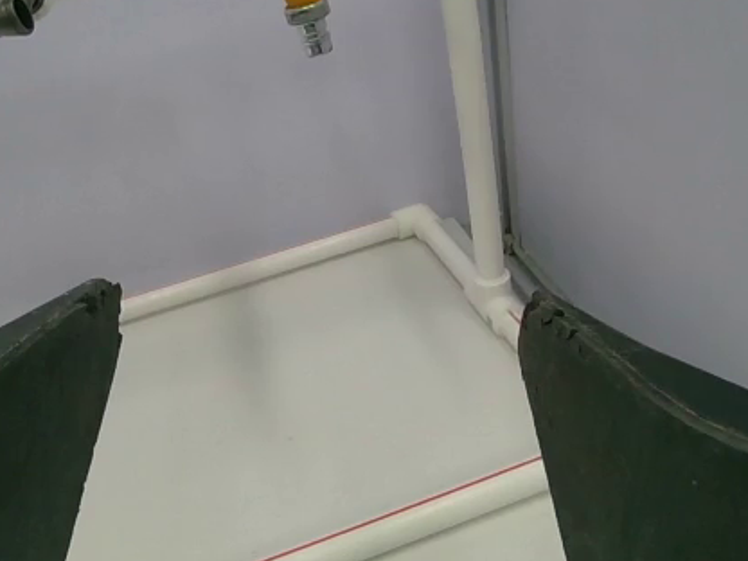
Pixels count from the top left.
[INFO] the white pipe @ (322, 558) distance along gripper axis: 0.04 meters
